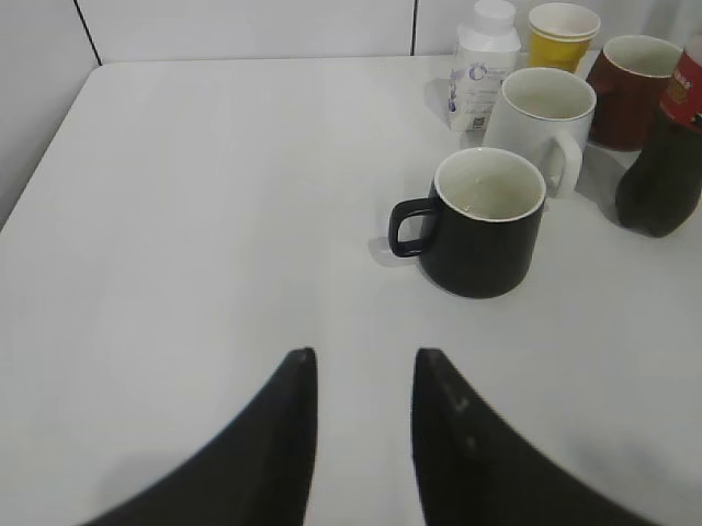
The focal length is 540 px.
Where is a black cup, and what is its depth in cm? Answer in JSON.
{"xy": [485, 223], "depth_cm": 37.1}
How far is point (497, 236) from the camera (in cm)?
37.8
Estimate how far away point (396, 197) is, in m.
0.51
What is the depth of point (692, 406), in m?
0.36
